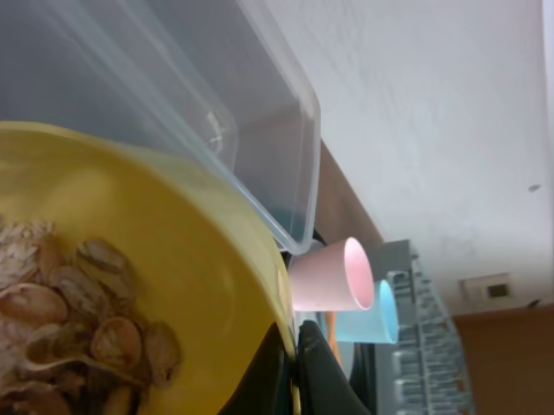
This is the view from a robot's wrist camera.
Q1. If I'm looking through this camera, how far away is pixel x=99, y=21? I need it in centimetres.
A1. Roughly 28.7 cm.

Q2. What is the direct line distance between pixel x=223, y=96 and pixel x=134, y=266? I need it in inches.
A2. It comes to 11.0 in.

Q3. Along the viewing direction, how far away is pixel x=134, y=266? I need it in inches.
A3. Its depth is about 5.1 in.

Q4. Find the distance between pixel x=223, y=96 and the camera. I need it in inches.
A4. About 14.8 in from the camera.

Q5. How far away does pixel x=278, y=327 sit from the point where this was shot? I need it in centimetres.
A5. Its depth is about 8.3 cm.

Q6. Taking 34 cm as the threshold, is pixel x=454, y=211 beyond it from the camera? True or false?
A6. true

